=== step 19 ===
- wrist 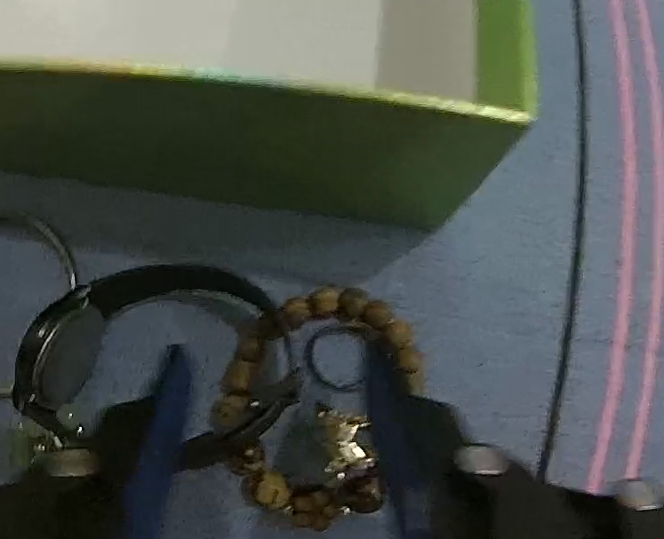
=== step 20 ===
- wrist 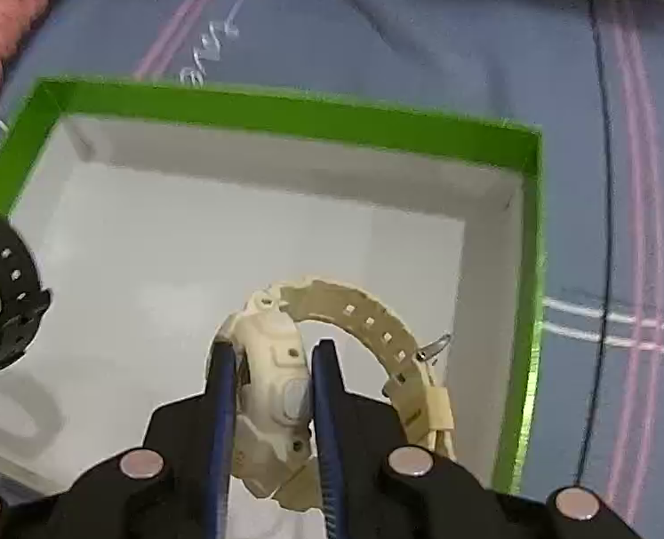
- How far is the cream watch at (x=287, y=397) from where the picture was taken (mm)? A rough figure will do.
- approximately 125 mm
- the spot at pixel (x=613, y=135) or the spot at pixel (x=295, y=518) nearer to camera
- the spot at pixel (x=295, y=518)
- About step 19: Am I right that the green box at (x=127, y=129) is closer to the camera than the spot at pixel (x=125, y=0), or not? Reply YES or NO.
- YES
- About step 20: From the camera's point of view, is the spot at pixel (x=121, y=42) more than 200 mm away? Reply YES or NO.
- YES
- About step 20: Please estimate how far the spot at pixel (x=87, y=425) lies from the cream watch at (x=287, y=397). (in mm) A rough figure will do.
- approximately 191 mm
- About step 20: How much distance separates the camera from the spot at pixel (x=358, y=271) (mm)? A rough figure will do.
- approximately 292 mm
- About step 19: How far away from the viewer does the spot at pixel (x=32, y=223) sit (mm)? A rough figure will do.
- approximately 158 mm
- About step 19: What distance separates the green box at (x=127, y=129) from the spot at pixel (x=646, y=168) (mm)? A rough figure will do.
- approximately 177 mm
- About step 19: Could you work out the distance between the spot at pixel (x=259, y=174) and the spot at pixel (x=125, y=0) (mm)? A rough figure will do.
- approximately 104 mm
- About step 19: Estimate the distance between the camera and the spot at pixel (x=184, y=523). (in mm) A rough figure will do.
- approximately 145 mm
